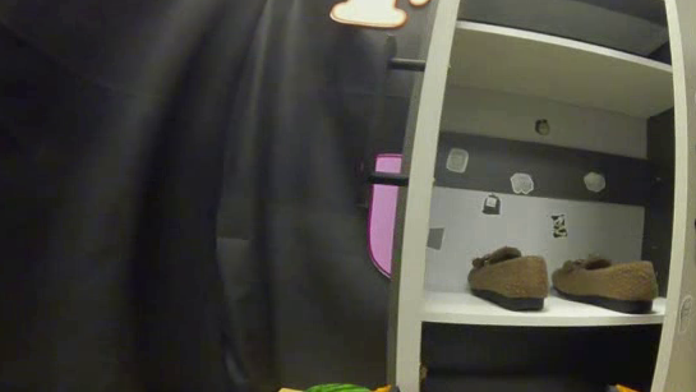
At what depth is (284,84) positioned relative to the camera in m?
0.896

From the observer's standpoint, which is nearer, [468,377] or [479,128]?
[468,377]

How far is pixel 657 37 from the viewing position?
57.0 centimetres

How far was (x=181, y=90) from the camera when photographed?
0.654m

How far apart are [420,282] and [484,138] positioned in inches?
22.22

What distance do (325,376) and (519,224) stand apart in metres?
0.581

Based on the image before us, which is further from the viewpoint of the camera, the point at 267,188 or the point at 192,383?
the point at 267,188

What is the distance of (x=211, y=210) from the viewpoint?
0.796m

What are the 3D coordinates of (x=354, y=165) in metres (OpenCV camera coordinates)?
(0.012, -0.072, 0.863)

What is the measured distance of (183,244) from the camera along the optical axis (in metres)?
0.700

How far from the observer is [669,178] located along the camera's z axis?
1.894 feet

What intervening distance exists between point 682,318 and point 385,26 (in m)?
0.860

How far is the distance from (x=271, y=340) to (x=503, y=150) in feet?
2.221

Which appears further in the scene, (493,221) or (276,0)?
(276,0)

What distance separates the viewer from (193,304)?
2.345 feet

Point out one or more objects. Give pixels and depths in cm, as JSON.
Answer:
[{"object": "cabinet", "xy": [571, 4], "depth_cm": 57.8}]

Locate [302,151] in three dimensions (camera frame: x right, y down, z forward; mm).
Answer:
(-103, -107, 880)

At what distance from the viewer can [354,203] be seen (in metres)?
0.859
